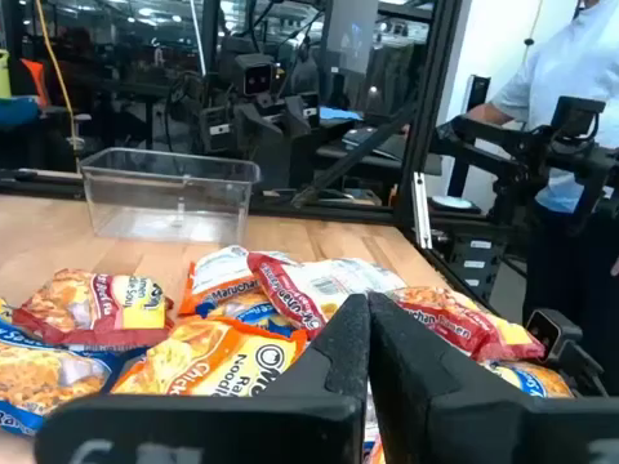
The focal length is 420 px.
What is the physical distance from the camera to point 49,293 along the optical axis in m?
0.358

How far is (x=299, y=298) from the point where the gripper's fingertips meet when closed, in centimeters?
27.2

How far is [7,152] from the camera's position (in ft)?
6.621

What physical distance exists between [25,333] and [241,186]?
332 millimetres

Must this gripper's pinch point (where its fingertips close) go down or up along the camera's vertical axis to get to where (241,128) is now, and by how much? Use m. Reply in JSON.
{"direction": "up", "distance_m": 0.160}

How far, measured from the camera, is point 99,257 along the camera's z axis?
540mm

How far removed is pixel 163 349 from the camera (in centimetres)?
30.3

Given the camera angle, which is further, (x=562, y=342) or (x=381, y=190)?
(x=381, y=190)

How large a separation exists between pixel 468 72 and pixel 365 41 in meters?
2.048

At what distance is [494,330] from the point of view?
36.5cm

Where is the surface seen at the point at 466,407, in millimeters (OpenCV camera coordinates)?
(18, 20, 47)

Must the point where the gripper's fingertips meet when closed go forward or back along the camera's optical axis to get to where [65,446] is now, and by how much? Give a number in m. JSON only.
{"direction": "back", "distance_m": 0.072}

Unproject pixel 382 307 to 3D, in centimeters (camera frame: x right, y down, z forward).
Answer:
(1.7, 1.7, 9.5)

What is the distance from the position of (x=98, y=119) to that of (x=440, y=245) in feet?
9.877

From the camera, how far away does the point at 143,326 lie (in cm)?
34.7

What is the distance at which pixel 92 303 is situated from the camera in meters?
0.354

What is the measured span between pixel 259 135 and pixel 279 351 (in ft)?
1.099

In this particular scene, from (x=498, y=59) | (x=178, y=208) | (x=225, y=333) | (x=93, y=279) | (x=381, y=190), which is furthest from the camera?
(x=498, y=59)

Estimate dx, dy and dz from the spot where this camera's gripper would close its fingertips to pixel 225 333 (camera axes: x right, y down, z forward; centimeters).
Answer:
(-7.8, 5.6, 20.8)

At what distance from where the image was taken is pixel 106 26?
115.22 inches

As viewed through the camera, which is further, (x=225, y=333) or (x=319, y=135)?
(x=319, y=135)

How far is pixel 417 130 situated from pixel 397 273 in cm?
29.7

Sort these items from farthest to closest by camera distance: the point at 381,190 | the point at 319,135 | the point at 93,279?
1. the point at 319,135
2. the point at 381,190
3. the point at 93,279

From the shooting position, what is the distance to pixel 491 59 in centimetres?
296.5

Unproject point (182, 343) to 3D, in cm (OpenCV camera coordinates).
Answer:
(-9.3, 8.2, 30.8)

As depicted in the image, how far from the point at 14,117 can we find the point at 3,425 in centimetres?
188.7

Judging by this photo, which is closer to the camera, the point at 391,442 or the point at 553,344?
the point at 391,442
